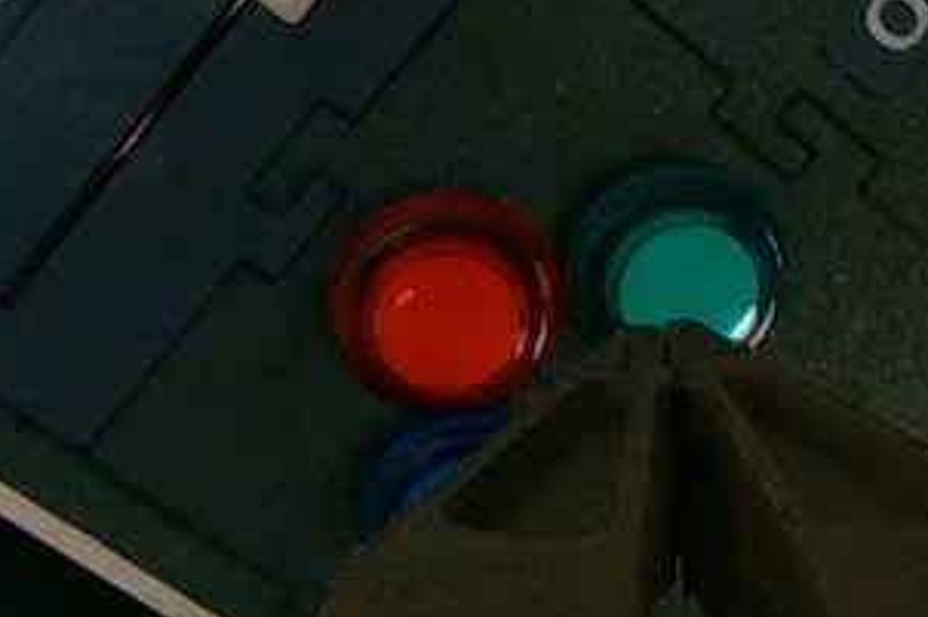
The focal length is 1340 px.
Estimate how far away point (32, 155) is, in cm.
17.5
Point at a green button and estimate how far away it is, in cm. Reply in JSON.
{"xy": [683, 277], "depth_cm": 18.2}
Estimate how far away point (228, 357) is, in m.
0.19
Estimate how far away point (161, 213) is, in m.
0.18
